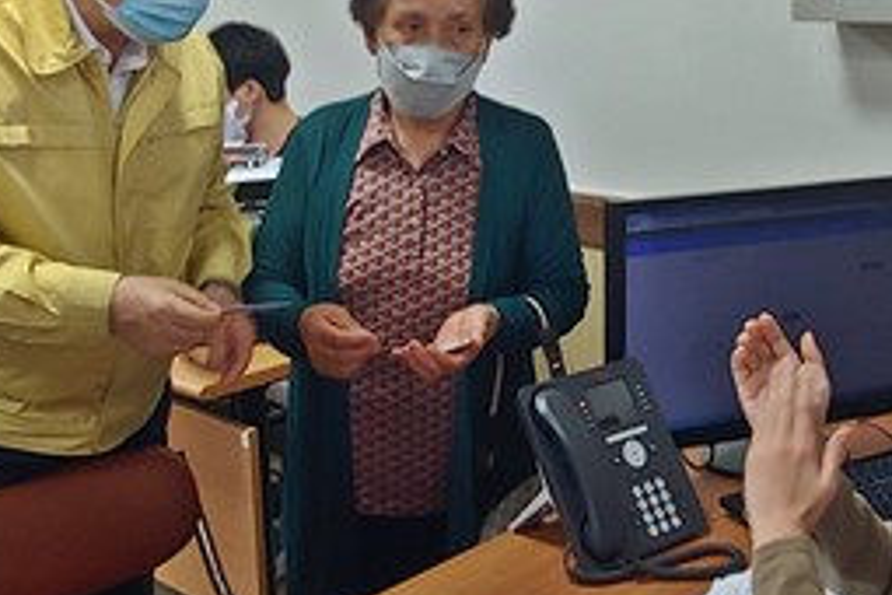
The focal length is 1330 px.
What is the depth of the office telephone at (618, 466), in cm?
149.2
